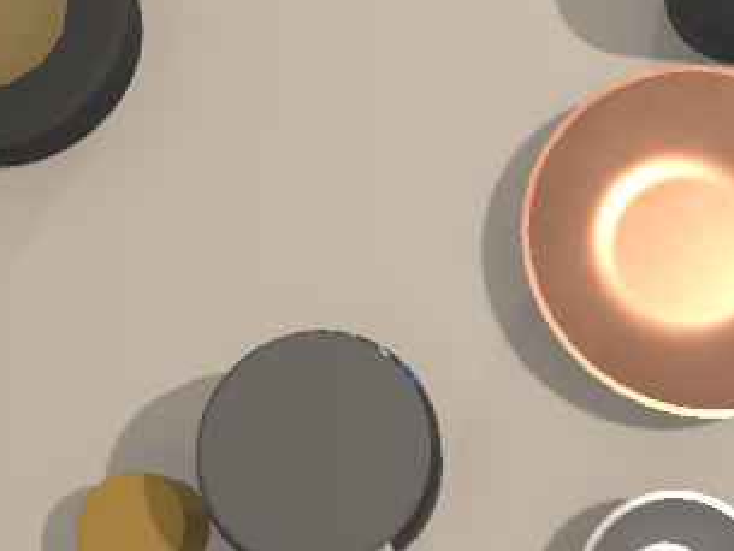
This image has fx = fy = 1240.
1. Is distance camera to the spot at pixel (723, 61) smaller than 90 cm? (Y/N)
Y
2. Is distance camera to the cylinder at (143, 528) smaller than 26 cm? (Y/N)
N
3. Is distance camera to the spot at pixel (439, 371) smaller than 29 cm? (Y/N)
N
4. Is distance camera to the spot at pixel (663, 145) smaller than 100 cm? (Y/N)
Y
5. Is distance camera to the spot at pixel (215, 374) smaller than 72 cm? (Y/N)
Y
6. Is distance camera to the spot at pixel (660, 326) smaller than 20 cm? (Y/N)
N
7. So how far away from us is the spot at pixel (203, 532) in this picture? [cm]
52.2 cm
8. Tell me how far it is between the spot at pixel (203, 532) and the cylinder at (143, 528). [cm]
4.1 cm
